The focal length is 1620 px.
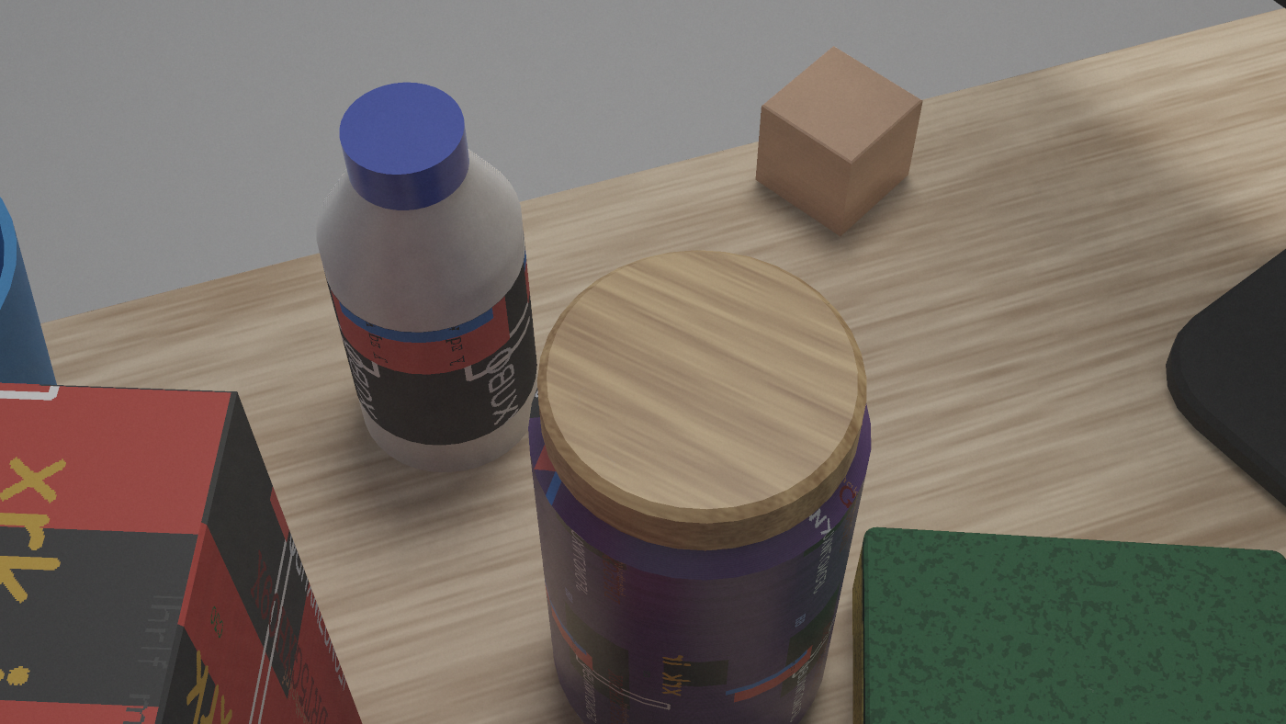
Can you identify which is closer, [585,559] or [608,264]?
[585,559]

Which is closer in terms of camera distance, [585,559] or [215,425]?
[215,425]

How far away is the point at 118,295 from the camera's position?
1.387m

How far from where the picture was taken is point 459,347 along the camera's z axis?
0.421m

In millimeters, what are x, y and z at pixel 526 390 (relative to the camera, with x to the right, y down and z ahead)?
(-33, 8, 462)

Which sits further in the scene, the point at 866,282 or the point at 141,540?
the point at 866,282

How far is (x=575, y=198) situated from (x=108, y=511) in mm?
277

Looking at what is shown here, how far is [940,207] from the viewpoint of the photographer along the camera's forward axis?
0.525 metres

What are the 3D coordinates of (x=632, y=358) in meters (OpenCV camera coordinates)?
(-0.002, -0.001, 0.332)

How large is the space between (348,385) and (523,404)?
0.193 ft

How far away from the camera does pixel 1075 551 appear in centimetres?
41.8

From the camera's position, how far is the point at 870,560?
1.366ft

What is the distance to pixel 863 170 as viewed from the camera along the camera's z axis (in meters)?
0.500

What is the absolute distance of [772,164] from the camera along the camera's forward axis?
0.519 m

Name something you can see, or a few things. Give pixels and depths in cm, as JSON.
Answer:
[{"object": "bottle", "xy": [429, 283], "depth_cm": 40.1}, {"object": "cube", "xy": [837, 140], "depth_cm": 49.4}]

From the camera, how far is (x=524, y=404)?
18.33 inches

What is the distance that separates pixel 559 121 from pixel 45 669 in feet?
4.182
